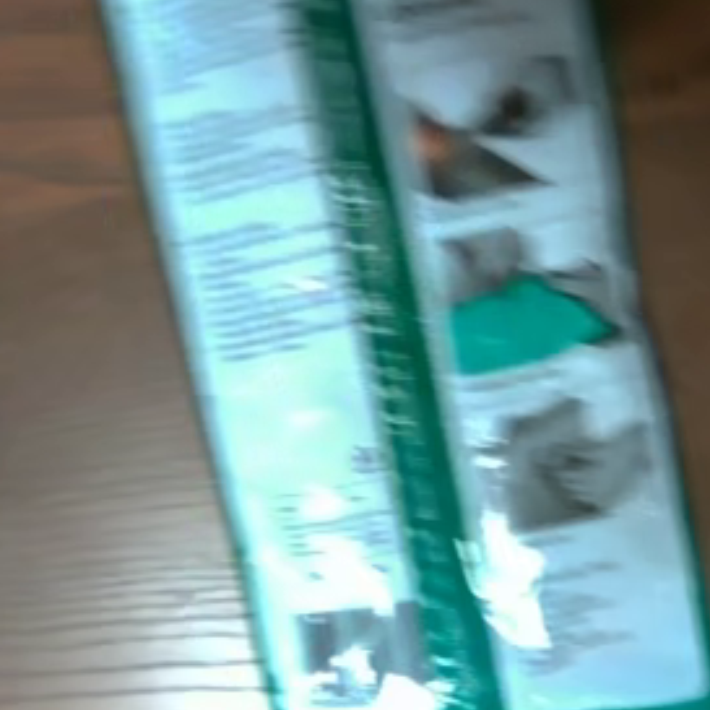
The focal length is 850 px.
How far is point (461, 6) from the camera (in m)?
0.228
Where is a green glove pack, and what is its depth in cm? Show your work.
Position in the image: (365, 81)
Edges: (192, 359), (634, 276)
Span in the image = √((634 − 192)² + (359 − 276)²) = 450 px
Actual span ≈ 12.9 cm
Depth = focal length × actual span ÷ span in the image = 850 × 12.9 ÷ 450 = 24.4 cm
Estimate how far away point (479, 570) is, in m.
0.245
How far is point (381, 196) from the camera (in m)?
0.235
